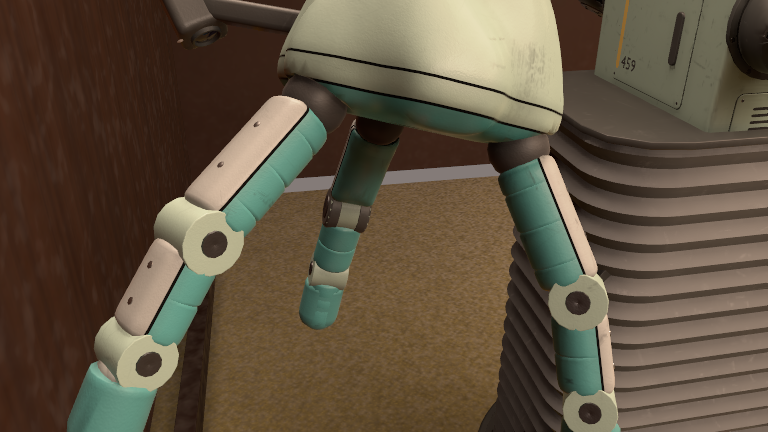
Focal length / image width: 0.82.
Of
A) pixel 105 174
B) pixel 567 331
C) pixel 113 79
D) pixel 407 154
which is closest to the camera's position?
pixel 567 331

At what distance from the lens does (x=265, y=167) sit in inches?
6.59

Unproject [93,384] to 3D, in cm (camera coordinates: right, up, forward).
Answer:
(-7.2, -4.2, 15.7)

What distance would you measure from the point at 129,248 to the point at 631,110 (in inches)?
47.55

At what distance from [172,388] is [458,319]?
0.87 m

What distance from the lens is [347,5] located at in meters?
0.17

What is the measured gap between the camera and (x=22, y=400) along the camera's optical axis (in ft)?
2.79

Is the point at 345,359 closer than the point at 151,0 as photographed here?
Yes

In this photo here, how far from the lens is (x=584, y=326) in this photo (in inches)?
7.47

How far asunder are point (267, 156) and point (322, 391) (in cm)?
163.0

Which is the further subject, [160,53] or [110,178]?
[160,53]

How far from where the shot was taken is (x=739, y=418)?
93.9cm

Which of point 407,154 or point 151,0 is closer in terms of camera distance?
point 151,0

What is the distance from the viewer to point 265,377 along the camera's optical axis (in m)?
1.76

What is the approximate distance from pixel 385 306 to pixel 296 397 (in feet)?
1.59

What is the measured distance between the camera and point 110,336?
16.1cm

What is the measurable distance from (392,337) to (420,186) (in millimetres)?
1129

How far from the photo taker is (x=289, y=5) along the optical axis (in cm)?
265.5

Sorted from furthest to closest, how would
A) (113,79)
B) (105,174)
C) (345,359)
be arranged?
(345,359)
(113,79)
(105,174)

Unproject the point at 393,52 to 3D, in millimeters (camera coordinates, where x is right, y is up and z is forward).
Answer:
(2, 42, 163)

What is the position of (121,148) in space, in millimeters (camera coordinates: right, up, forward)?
(-641, 165, 1546)

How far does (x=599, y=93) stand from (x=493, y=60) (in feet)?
2.49

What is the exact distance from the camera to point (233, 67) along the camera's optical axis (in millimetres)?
2724
